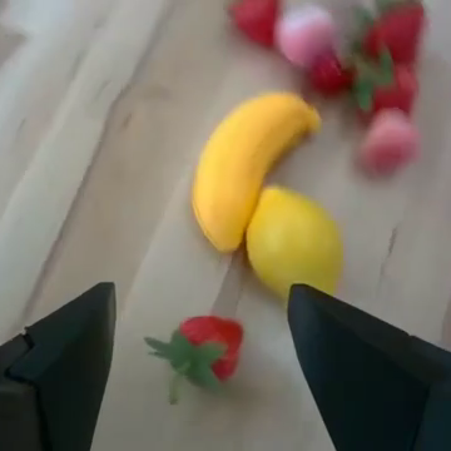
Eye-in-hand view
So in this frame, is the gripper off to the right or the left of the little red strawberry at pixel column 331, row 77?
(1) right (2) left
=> 2
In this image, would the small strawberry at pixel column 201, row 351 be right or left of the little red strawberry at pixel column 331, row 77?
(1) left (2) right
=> 1
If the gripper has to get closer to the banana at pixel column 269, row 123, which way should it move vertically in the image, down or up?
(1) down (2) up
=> 2
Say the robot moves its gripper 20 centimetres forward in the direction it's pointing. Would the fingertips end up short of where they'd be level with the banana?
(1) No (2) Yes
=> 1
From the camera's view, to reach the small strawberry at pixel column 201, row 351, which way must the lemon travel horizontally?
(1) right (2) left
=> 2
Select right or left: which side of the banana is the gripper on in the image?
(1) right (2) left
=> 2
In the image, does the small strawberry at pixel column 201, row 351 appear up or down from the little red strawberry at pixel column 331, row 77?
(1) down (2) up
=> 1
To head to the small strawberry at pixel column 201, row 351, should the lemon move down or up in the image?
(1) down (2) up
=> 1
